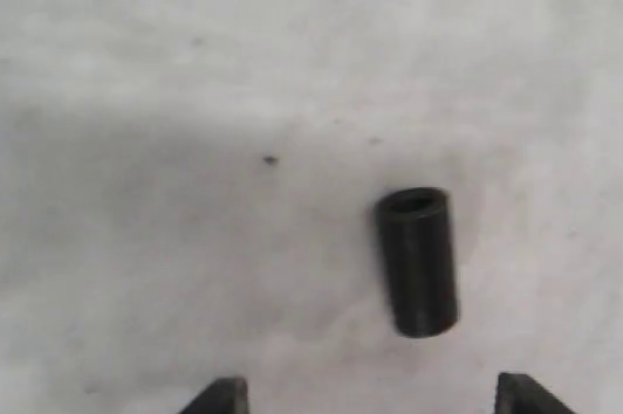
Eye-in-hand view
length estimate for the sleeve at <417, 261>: 0.037 m
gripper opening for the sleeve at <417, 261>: 0.018 m
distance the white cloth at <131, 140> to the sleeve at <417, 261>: 0.066 m
